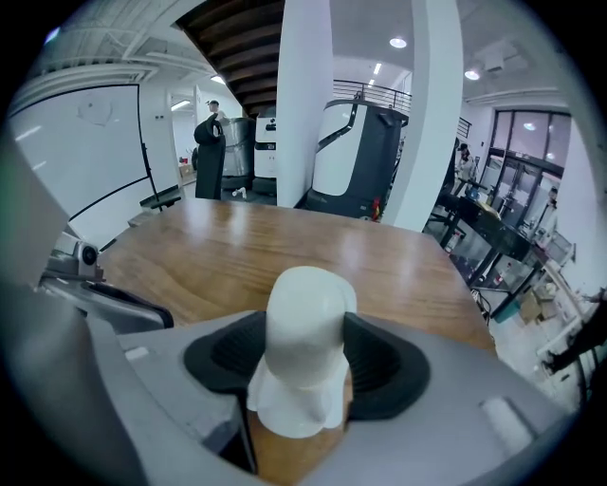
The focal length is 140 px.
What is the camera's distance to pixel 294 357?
88 mm

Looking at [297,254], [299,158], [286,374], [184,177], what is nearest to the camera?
[286,374]

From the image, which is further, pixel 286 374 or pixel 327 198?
pixel 327 198

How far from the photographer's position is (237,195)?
1.526 meters

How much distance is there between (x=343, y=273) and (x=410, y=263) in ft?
0.561

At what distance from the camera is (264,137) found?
1410 millimetres

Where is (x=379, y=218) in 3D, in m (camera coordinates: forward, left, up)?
(1.189, -0.677, 0.214)

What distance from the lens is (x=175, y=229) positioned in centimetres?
32.9

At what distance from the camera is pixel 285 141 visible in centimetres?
89.6

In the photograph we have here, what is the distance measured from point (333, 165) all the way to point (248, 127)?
1.437 m

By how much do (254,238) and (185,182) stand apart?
11.806 feet

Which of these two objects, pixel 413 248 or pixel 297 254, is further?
pixel 413 248

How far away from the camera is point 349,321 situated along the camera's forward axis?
0.088 m

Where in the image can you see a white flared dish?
(289, 409)

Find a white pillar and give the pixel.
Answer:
(303,105)

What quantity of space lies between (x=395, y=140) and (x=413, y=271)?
113.7cm

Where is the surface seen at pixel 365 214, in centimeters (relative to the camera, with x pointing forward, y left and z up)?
(120.0, -54.3, 24.5)

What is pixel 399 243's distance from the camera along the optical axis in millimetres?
340

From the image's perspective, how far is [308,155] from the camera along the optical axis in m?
1.415
